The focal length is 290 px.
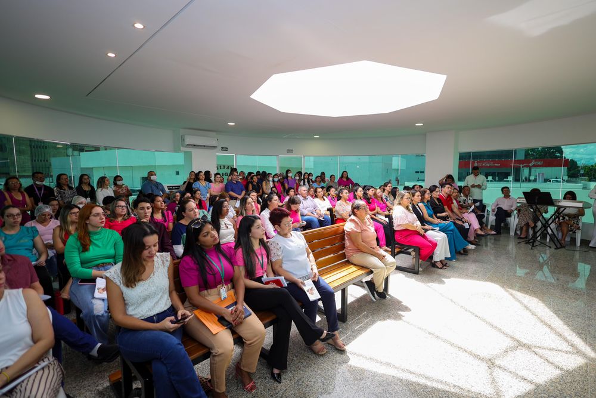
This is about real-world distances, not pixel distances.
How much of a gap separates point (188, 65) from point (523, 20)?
389 cm

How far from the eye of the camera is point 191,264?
84.3 inches

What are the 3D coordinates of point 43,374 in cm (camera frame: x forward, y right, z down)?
(158, -141, 97)

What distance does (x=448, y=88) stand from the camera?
501 cm

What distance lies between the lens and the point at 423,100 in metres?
6.01

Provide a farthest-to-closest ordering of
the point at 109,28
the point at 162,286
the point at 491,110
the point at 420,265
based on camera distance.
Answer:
the point at 491,110
the point at 420,265
the point at 109,28
the point at 162,286

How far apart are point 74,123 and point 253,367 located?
26.8 ft

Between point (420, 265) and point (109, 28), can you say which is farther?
point (420, 265)

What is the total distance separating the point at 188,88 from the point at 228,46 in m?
1.94

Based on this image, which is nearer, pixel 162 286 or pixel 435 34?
pixel 162 286

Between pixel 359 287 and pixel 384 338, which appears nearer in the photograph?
pixel 384 338

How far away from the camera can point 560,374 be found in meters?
2.27

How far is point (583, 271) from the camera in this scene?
459 centimetres

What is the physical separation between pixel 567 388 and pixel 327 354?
1784 mm

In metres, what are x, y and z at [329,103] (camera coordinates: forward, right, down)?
(7.47, 0.82, -2.49)

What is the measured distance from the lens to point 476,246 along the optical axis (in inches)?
251

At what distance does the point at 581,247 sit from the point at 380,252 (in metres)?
5.59

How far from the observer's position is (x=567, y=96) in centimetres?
562

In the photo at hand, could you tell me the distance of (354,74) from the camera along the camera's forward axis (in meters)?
6.42

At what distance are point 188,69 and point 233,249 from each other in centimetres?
293

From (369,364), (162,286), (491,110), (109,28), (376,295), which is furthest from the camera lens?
(491,110)

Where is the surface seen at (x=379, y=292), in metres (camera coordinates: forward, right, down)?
(3.60, 1.03, 1.17)

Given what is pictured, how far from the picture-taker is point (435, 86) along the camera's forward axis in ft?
17.6
